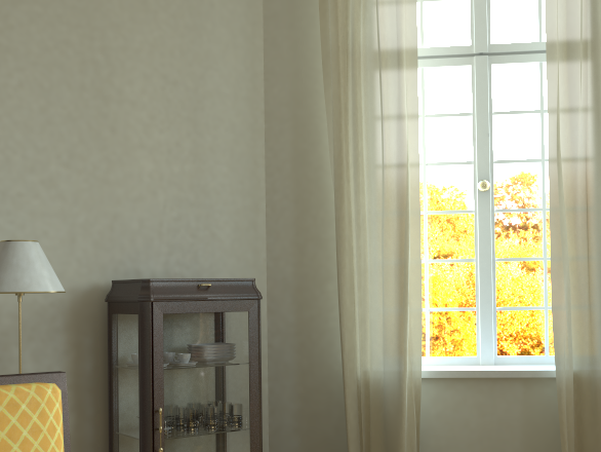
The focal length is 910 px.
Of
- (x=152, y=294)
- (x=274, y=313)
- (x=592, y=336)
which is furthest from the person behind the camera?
(x=274, y=313)

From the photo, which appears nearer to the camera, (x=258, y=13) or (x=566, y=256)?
(x=566, y=256)

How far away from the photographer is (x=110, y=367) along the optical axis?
4.57 metres

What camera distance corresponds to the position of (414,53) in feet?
16.4

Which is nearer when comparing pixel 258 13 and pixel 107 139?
pixel 107 139

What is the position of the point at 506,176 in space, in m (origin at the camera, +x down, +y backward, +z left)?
(-0.30, -5.33, -1.22)

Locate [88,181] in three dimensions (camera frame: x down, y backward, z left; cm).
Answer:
(-22, -472, 107)

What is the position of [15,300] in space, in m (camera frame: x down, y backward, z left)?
(0.36, -4.48, 1.37)

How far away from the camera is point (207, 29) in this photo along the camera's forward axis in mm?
5163

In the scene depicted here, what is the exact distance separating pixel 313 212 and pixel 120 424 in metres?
1.61

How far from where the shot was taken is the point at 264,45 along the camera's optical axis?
5.36m

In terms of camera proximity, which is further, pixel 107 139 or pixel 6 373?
pixel 107 139

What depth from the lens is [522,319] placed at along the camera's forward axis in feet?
17.3

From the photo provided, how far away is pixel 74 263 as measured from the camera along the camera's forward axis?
465 cm

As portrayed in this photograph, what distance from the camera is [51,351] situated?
4553mm

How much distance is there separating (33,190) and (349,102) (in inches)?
68.3

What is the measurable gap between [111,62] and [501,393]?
274 cm

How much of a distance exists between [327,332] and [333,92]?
134cm

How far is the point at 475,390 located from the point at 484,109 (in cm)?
165

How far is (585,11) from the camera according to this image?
191 inches

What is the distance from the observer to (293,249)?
5240mm

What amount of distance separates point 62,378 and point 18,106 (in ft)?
7.32

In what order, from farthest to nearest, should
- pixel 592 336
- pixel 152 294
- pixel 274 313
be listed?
pixel 274 313, pixel 592 336, pixel 152 294
